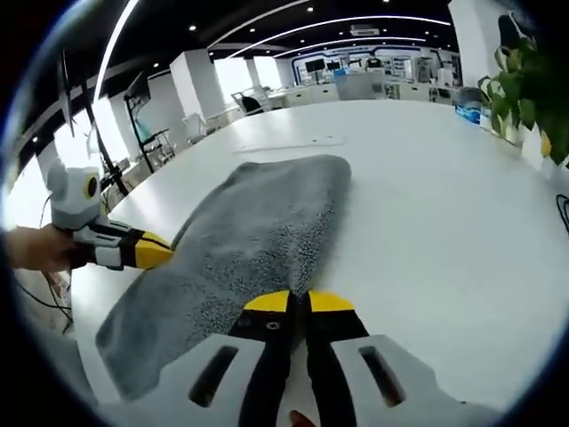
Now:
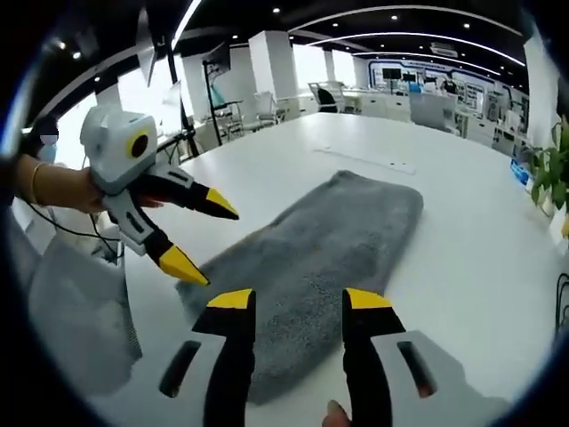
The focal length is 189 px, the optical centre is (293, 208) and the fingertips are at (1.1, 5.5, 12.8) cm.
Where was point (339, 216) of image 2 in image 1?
[245, 211]
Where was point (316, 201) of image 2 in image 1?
[215, 204]
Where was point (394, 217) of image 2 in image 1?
[311, 193]
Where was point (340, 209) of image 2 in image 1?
[245, 203]
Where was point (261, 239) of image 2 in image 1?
[162, 264]
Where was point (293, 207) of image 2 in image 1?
[192, 218]
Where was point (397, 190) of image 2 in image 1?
[311, 163]
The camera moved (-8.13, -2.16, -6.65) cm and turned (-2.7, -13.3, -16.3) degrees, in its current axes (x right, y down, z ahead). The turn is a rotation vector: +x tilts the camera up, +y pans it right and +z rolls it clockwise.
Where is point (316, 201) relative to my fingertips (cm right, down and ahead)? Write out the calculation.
In image 1: (215, 204)
Lens distortion: too large to triangulate
Estimated depth ≈ 30.9 cm
Right of the camera = (x - centre x) * depth / focal length = (316 - 293) * 30.9 / 189 = 3.8 cm
Down from the camera = (y - centre y) * depth / focal length = (201 - 208) * 30.9 / 189 = -1.1 cm
Offset = (right, down, depth) - fingertips = (3.8, -1.1, 30.9) - (1.1, 5.5, 12.8) = (2.7, -6.6, 18.1) cm
Between the fingers? no
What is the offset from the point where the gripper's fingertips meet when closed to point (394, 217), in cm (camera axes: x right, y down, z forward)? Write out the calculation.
In image 1: (311, 193)
Lens distortion: too large to triangulate
Estimated depth ≈ 24.7 cm
Right of the camera ≈ 14.6 cm
Down from the camera ≈ 1.3 cm
Offset = (right, down, depth) - fingertips = (14.6, 1.3, 24.7) - (1.1, 5.5, 12.8) = (13.5, -4.2, 11.9) cm
Between the fingers? no
